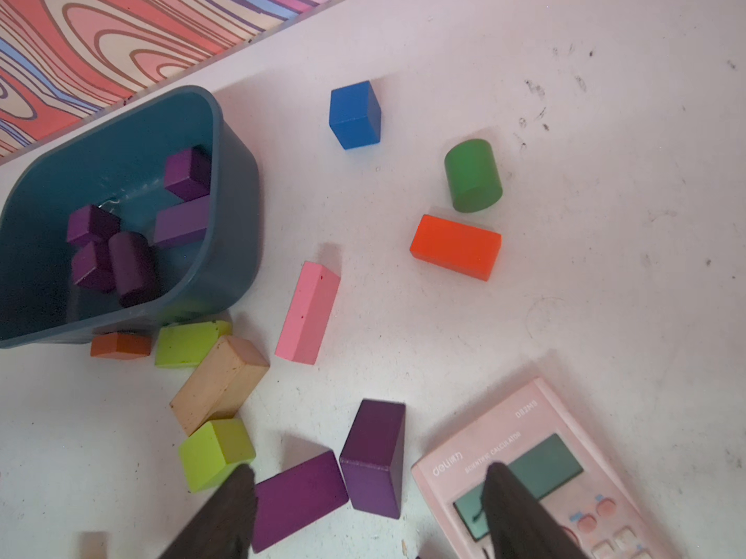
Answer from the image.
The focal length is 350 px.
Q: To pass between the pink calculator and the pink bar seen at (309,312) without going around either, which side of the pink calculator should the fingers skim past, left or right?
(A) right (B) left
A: (B)
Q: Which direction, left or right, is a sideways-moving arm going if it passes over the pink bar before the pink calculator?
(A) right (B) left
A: (A)
